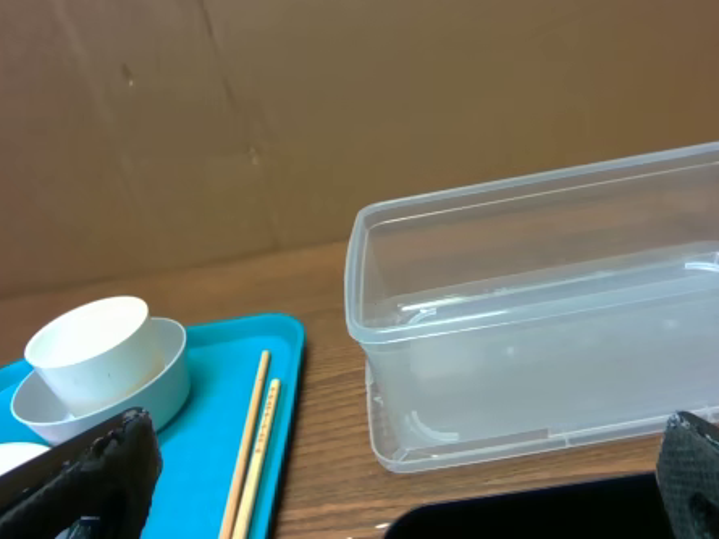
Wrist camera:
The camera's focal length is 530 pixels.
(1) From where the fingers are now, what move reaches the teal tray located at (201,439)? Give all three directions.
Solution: left by 5.7 inches / down by 8.1 inches / forward by 8.1 inches
